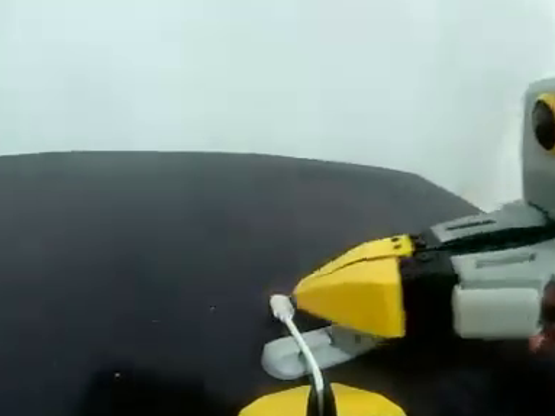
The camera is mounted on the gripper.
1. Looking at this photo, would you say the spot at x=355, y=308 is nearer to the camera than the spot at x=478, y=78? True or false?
True
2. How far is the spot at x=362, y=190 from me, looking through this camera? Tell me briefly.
That's 42.2 centimeters.
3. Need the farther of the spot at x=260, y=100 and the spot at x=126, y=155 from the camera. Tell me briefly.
That's the spot at x=260, y=100.
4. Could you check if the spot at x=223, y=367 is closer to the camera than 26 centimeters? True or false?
True
